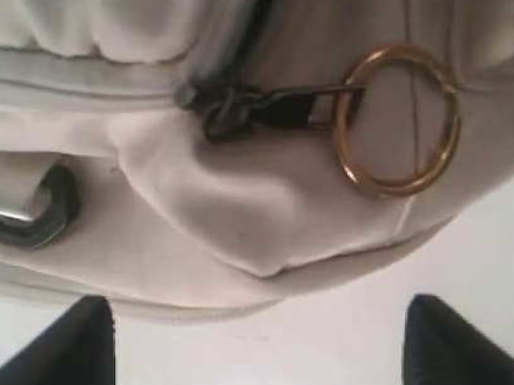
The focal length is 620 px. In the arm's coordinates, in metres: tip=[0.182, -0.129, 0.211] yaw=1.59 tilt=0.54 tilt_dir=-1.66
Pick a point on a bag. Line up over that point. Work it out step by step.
Bag: pixel (92, 84)
Where the gripper would land: (295, 304)
Offset right in the picture ≈ -0.035 m
Offset up in the picture ≈ 0.048 m
Picture right, in the arm's axes = (cos(yaw), sin(yaw)) = (cos(1.59), sin(1.59)) = (-0.019, 1.000)
Picture up, in the arm's axes = (-sin(yaw), cos(yaw)) = (-1.000, -0.019)
Move = offset right × picture right + offset up × picture up = -0.035 × (-0.019, 1.000) + 0.048 × (-1.000, -0.019) = (-0.047, -0.036) m
New position = tip + move = (0.182, -0.129) + (-0.047, -0.036) = (0.135, -0.165) m
Length of the move = √((-0.047)² + (-0.036)²) = 0.059 m
Lined up before moving (within 0.02 m)? 0.059 ≥ 0.02, so no
